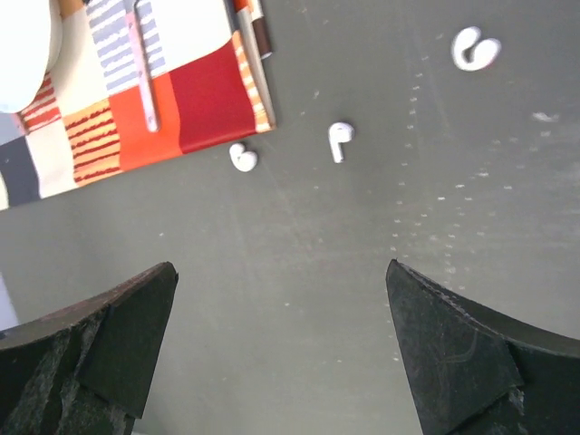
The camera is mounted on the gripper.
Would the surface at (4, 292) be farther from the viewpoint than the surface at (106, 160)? Yes.
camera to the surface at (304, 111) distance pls The surface at (304, 111) sits about 30.1 centimetres away.
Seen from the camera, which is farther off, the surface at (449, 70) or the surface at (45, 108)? The surface at (45, 108) sits farther back.
